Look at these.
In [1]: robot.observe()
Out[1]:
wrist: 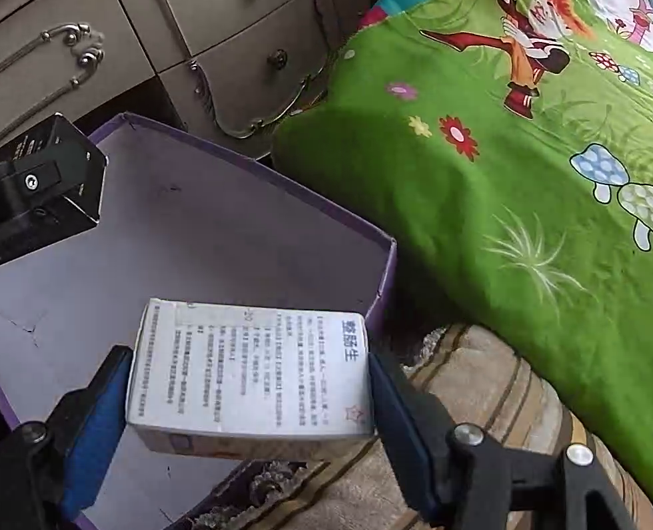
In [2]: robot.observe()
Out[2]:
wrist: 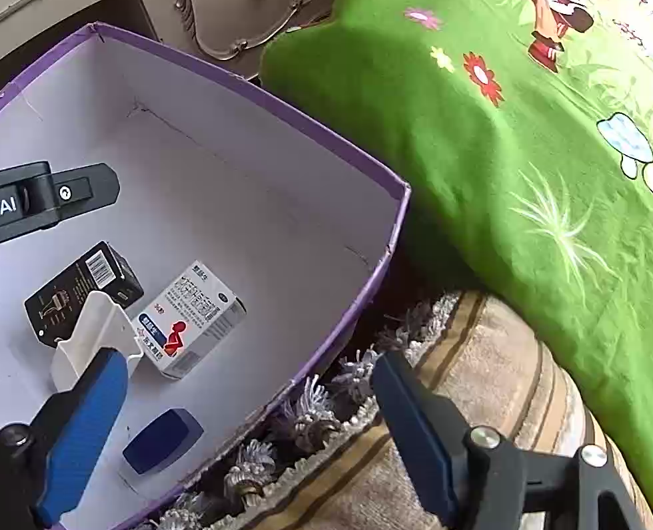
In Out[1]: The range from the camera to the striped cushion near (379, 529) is 11.7 centimetres.
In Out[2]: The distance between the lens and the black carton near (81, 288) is 25.1 centimetres.
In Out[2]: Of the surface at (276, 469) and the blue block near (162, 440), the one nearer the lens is the surface at (276, 469).
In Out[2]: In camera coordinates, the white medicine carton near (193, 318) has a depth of 24.3 centimetres.
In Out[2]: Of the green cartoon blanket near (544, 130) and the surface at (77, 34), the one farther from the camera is the surface at (77, 34).
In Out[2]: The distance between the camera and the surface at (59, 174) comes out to 12.6 centimetres.
